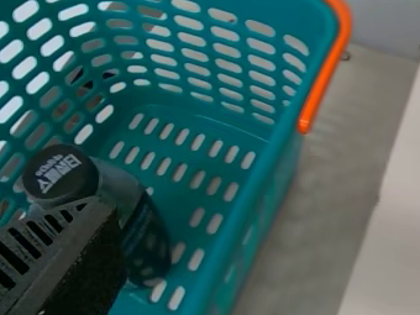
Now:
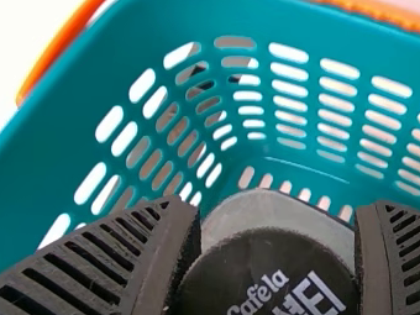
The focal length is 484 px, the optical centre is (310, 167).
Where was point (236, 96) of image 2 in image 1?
[117, 41]
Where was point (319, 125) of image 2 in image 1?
[185, 65]
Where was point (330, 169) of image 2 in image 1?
[205, 111]
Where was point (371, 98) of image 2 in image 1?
[213, 30]
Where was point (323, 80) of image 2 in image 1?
[176, 18]
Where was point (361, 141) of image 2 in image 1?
[218, 76]
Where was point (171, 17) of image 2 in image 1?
out of view
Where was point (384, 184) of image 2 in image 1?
[246, 118]
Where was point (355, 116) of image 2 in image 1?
[207, 51]
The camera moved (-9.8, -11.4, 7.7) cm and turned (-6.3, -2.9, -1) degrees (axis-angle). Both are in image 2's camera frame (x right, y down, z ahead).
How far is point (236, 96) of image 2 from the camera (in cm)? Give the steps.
In image 1: (117, 41)
Lens distortion: small
With the camera's turn undone = (117, 41) rotated by (6.3, 2.9, 1) degrees = (141, -18)
Parallax in y = -18 - 96 = -114 px
Pixels from centre = -18 - 167 = -185 px
Depth = (focal length * move down - pixels from centre * move ahead) / parallax = (484 * (-11.4) - (-185) * 7.7) / (-114) = (-5517.6 - (-1424.5)) / (-114) = -4093.1 / (-114) = 35.9 cm
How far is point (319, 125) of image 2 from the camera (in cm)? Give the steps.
In image 1: (185, 65)
Lens distortion: small
With the camera's turn undone = (185, 65) rotated by (6.3, 2.9, 1) degrees = (210, 7)
Parallax in y = 7 - 125 = -118 px
Pixels from centre = 7 - 167 = -160 px
Depth = (focal length * move down - pixels from centre * move ahead) / parallax = (484 * (-11.4) - (-160) * 7.7) / (-118) = (-5517.6 - (-1232)) / (-118) = -4285.6 / (-118) = 36.3 cm
